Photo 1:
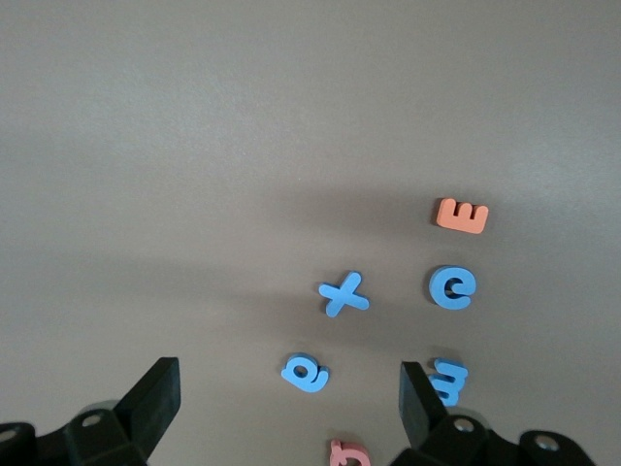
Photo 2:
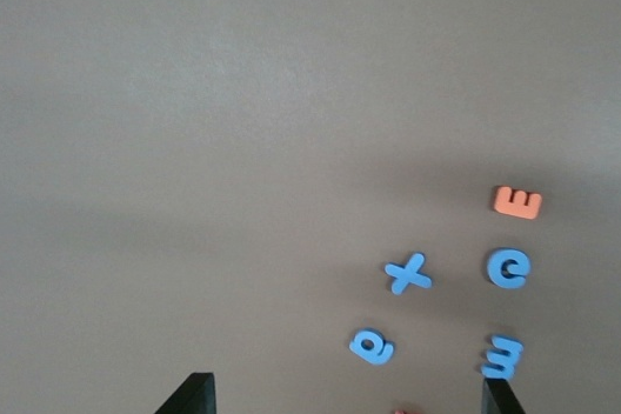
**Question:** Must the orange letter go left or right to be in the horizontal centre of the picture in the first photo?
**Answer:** Left.

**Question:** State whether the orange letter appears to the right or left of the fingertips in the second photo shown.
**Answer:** Right.

